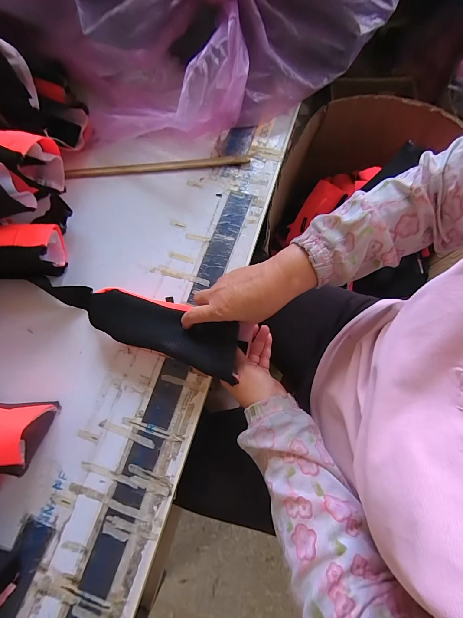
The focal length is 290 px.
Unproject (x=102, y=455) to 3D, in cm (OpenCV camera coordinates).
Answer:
(-17.4, 19.8, 38.7)

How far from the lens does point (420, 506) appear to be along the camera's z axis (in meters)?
0.18

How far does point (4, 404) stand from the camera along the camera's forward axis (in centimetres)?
38.5

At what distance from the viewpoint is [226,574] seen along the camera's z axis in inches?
37.65

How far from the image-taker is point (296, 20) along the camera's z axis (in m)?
0.47

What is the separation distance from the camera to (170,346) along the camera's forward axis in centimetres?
38.0

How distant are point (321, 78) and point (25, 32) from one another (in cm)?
50.2

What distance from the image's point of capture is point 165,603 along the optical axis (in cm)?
92.0

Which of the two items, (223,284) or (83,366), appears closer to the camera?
(223,284)

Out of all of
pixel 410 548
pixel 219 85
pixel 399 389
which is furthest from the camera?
pixel 219 85

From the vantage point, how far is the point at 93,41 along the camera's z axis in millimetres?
459

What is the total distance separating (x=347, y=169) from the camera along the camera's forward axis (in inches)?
40.87

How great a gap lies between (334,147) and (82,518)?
112.2 cm

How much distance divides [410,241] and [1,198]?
495 mm

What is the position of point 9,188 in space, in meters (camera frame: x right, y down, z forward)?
(-0.286, -0.155, 0.370)

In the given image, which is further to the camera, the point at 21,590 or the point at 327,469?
the point at 21,590

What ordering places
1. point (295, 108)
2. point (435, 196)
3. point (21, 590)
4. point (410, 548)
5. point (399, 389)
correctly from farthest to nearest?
point (295, 108)
point (21, 590)
point (435, 196)
point (399, 389)
point (410, 548)

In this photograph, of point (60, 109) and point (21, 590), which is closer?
point (21, 590)

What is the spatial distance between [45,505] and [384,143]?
49.08 inches

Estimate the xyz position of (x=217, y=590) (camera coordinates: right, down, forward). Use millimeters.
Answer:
(-45, 921, 938)

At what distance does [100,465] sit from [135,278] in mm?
270

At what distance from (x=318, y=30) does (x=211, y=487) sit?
76.3 centimetres

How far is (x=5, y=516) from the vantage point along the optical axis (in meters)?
0.37
